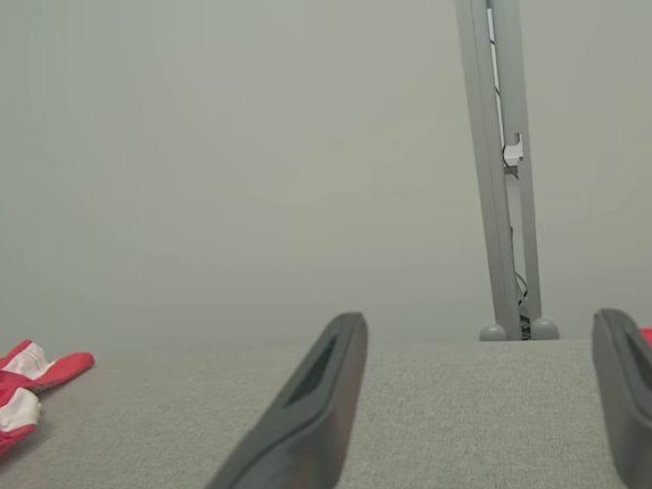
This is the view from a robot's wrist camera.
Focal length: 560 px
1. does the point at <164, 209> sit further than 54 centimetres away from the lens
Yep.
2. From the point at <200, 1>, how far is the point at <34, 132> (cm)?
That's roughly 33.5 centimetres.
3. How much farther than the point at <124, 454> is the point at <296, 342> from the camera (cm)?
The point at <296, 342> is farther by 47.3 centimetres.
4. Pick the farther one: the point at <648, 181> or the point at <244, 201>.
the point at <244, 201>
5. Please estimate how far the point at <164, 209> lies from the point at <124, 454>. I need it in cm.
Best guess: 51.6 centimetres.
6. Judge whether the point at <200, 1> lies more than 40 centimetres away from the camera.
Yep.
7. Distance between the point at <648, 181> and the point at <296, 342> please
I need it in cm.
Around 56.0 centimetres.
8. Does the point at <34, 132> lie beyond 200 centimetres of the camera?
Nope.
